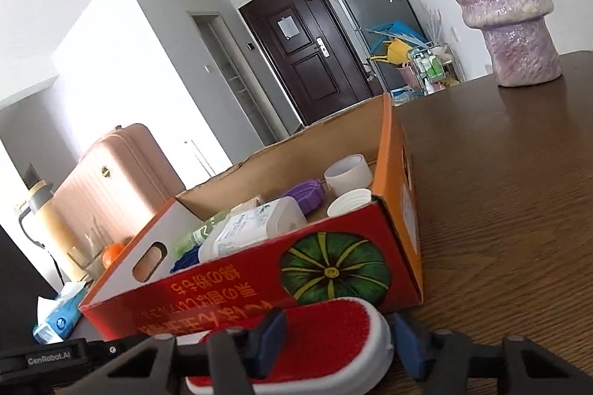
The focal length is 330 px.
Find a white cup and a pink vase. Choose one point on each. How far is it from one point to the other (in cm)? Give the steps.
White cup: pixel (350, 175), depth: about 31.1 cm
Pink vase: pixel (503, 0), depth: about 29.6 cm
Offset in the image plane: about 30.6 cm
Depth offset = 31.1 - 29.6 = 1.5 cm
Distance = sqrt(offset in the image plane^2 + depth offset^2) = sqrt(30.6^2 + 1.5^2) = 30.6 cm
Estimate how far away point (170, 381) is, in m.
0.068
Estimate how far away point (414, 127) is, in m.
0.409
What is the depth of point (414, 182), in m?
0.290
